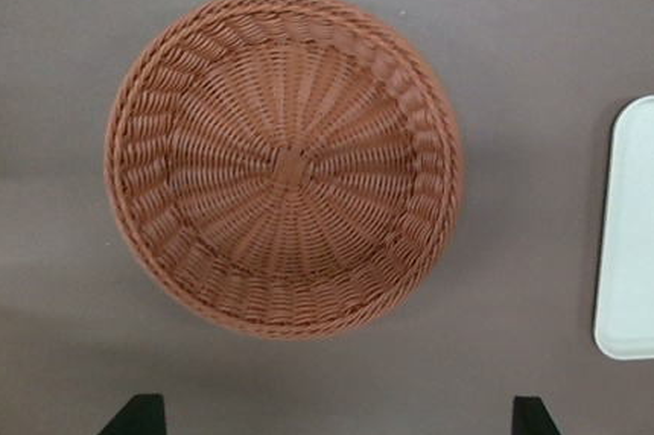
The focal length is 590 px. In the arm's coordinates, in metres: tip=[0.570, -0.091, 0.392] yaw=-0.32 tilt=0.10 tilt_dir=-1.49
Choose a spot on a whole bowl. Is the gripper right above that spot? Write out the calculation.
Whole bowl: pixel (285, 160)
Spot straight below the gripper: (354, 168)
Gap right in the image ≈ -0.061 m
Gap up in the image ≈ 0.008 m
Image right, in the arm's axes = (cos(yaw), sin(yaw)) = (cos(-0.32), sin(-0.32)) = (0.949, -0.315)
Image up, in the arm's axes = (-sin(yaw), cos(yaw)) = (0.315, 0.949)
Move = gap right * image right + gap up * image up = -0.061 * (0.949, -0.315) + 0.008 * (0.315, 0.949) = (-0.055, 0.027) m
New position = tip + move = (0.570, -0.091) + (-0.055, 0.027) = (0.515, -0.064) m
Distance to move = sqrt((-0.055)^2 + 0.027^2) = 0.061 m
Lined up (within 0.02 m)? 0.061 >= 0.02, so no
